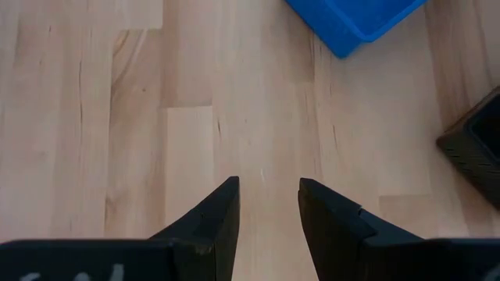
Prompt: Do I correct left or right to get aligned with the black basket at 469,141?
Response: right

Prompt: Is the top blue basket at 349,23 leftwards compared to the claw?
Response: nope

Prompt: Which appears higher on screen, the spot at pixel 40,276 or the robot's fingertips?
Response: the robot's fingertips

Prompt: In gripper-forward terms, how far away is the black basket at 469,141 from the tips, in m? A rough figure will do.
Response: roughly 0.07 m

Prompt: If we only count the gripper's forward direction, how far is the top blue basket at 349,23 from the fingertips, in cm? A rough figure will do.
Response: roughly 10 cm

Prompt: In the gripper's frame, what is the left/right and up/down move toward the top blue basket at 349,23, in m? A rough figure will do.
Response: right by 0.06 m, up by 0.07 m

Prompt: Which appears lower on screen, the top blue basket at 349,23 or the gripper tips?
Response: the gripper tips

